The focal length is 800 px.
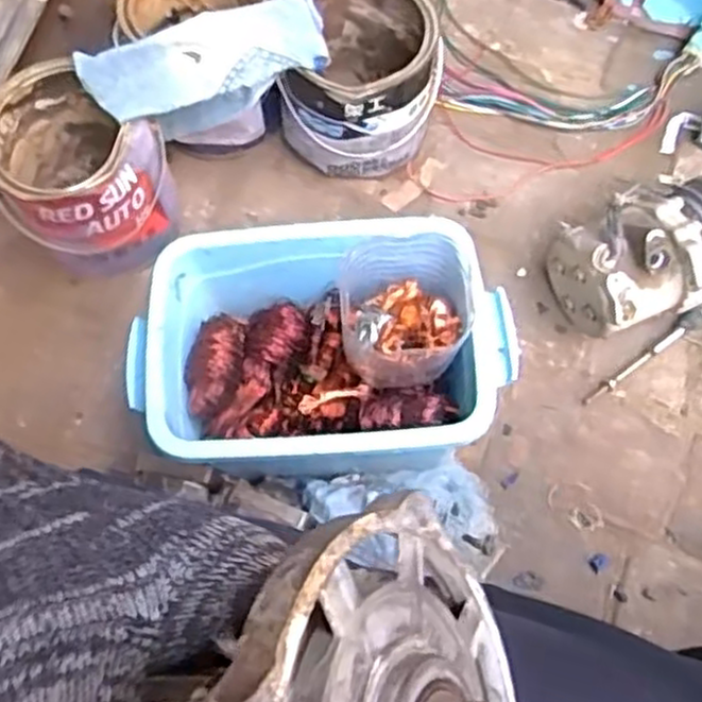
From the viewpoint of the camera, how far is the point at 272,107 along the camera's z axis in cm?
83.8

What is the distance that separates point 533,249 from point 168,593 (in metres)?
0.706

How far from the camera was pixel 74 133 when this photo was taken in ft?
2.823

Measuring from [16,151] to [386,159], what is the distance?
0.385 metres

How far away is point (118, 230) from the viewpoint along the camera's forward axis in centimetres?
77.3

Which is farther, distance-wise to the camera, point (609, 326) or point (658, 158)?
point (658, 158)

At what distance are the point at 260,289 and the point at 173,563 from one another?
0.559m

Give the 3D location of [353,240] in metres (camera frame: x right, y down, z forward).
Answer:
(0.002, -0.092, 0.665)

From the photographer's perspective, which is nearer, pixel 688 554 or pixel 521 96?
pixel 688 554

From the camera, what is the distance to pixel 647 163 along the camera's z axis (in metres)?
0.836

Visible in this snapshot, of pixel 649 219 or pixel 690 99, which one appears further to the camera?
pixel 690 99

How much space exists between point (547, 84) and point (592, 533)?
49.7 cm

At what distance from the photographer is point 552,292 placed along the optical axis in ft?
2.561

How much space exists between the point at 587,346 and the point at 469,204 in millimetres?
200

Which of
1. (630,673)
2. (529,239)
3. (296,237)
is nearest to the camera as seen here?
(630,673)

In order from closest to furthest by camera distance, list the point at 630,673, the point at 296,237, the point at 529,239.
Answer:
the point at 630,673, the point at 296,237, the point at 529,239

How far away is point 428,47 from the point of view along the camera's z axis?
75.0cm

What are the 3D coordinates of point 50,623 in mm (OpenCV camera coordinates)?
(-53, 48, 142)

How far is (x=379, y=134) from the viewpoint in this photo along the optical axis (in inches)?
31.28

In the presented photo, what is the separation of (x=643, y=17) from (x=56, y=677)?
94.9 centimetres

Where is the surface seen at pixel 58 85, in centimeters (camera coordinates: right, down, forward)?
(-29.2, -26.6, 79.4)

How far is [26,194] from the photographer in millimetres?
717

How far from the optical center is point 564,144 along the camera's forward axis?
86.0cm
